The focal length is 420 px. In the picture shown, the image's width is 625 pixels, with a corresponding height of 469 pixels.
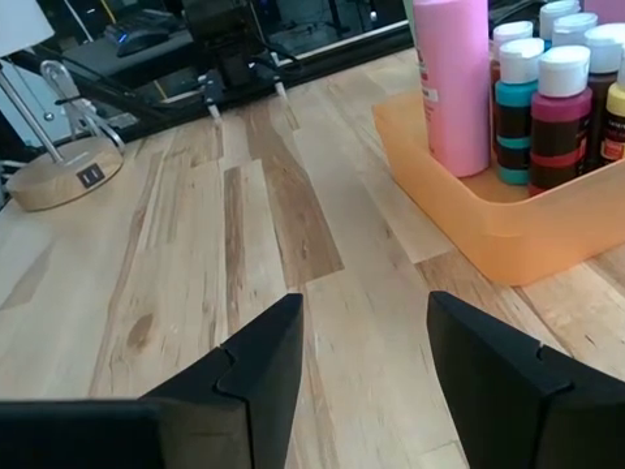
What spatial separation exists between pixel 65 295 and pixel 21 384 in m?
0.092

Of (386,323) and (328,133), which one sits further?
(328,133)

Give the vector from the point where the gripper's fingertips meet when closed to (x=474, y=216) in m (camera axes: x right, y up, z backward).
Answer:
(0.072, 0.028, -0.116)

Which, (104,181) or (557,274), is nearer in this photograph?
(557,274)

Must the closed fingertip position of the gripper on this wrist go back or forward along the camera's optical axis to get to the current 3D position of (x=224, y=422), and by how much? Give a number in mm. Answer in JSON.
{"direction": "back", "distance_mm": 58}

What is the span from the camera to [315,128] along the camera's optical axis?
1.680ft

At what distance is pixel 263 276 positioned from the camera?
31.7 centimetres

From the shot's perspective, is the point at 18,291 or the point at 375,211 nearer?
the point at 375,211

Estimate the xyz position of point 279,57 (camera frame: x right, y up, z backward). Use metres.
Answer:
(-0.056, 0.303, -0.725)

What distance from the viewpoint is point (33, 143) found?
660 millimetres

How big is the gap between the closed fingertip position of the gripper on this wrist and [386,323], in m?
0.148

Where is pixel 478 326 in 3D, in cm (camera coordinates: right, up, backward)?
(3.2, -1.8, -8.0)

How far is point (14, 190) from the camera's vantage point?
0.549 metres

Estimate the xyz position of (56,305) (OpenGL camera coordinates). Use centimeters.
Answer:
(-21.6, -6.0, -36.5)

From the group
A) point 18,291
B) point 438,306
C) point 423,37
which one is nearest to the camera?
point 438,306

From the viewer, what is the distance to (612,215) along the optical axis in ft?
0.731

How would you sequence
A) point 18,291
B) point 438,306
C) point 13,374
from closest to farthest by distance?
point 438,306, point 13,374, point 18,291

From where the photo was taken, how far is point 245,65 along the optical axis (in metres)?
0.650

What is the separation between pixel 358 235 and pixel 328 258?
0.031 metres

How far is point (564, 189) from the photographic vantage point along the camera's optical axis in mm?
198

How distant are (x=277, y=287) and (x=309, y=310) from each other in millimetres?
37

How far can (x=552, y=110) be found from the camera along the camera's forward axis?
24.8cm

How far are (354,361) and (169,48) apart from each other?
90.2 cm

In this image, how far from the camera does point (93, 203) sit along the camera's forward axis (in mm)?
515

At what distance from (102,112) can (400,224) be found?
0.566 meters

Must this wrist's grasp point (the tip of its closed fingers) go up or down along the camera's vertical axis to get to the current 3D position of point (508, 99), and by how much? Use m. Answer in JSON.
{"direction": "up", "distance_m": 0.111}

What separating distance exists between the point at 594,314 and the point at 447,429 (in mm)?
102
